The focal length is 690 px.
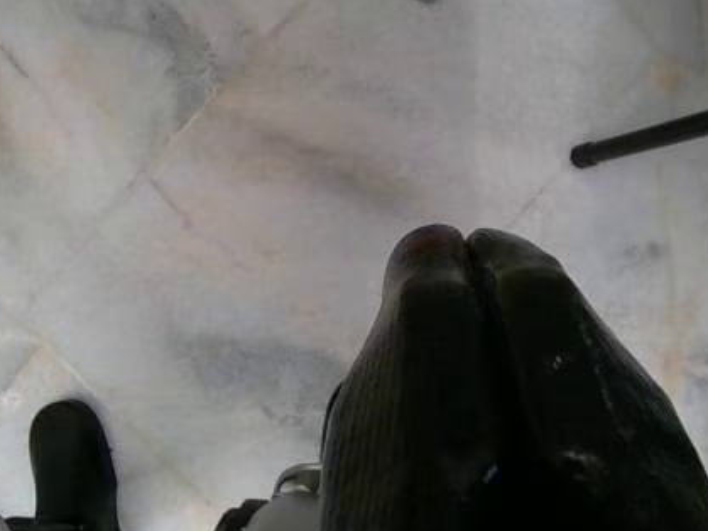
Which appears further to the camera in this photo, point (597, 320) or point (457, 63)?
point (457, 63)

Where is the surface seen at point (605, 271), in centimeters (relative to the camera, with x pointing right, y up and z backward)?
(24.6, -0.6, -65.3)

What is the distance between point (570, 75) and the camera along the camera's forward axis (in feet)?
2.208

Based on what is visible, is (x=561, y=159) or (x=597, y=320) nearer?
(x=597, y=320)

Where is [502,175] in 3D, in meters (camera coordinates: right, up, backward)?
(0.149, 0.090, -0.669)

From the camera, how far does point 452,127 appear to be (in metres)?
0.678

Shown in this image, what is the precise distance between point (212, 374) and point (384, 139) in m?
0.285

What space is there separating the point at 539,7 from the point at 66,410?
0.616m

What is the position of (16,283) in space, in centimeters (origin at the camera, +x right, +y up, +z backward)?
(-33.6, -1.6, -70.3)

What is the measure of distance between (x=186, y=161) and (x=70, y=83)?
15.7 cm

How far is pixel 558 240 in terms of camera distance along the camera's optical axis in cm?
65.9

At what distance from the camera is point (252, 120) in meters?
0.697

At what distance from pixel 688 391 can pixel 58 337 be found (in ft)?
2.005

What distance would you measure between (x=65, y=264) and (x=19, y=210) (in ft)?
0.252

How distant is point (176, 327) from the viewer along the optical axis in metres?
0.682

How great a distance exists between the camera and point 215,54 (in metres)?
0.708

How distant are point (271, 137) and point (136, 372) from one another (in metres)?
0.265

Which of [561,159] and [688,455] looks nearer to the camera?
[688,455]

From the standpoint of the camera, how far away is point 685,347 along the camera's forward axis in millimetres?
643

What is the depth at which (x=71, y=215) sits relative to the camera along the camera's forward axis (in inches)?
27.75

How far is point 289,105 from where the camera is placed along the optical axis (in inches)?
27.35
